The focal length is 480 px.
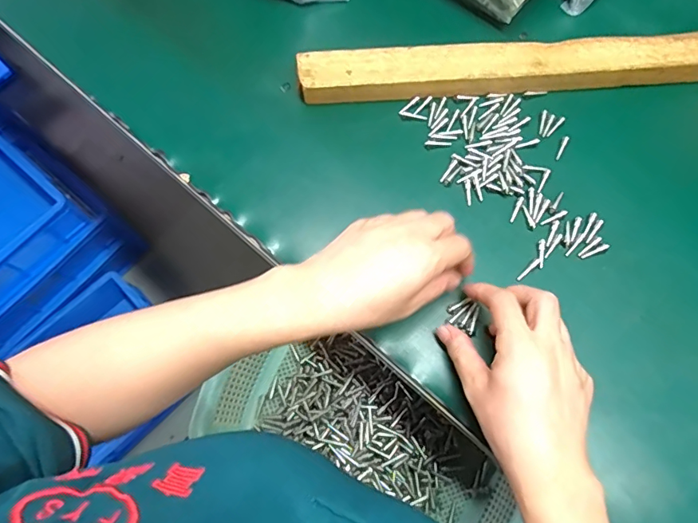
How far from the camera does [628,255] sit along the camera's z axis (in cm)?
38.1

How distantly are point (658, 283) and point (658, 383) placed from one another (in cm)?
8.2

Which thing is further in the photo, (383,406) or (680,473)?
(383,406)

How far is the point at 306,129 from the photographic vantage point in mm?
445

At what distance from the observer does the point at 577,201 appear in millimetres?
397

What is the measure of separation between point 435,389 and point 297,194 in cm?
20.2

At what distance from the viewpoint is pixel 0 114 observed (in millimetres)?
1015

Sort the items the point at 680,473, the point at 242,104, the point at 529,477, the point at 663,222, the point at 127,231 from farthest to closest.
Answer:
the point at 127,231, the point at 242,104, the point at 663,222, the point at 680,473, the point at 529,477

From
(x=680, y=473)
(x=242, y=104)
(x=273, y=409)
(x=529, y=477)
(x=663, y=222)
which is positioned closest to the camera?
(x=529, y=477)

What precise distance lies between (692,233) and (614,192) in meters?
0.07

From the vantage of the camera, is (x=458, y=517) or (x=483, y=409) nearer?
(x=483, y=409)

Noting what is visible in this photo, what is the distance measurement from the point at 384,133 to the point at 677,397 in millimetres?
321

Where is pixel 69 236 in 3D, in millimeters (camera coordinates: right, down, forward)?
(-550, -50, 985)

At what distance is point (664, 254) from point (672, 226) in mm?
27

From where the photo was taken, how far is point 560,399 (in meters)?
0.29

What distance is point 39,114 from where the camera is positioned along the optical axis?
128.8 cm

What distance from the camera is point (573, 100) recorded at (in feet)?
1.41

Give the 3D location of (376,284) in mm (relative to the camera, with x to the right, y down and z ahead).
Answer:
(17, 14, 298)

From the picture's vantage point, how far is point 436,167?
41.8cm

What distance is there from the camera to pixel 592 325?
364mm

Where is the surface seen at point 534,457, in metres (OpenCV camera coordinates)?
(0.110, 0.116, 0.274)

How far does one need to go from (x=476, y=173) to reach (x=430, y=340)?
0.15 metres

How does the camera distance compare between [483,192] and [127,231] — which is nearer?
[483,192]
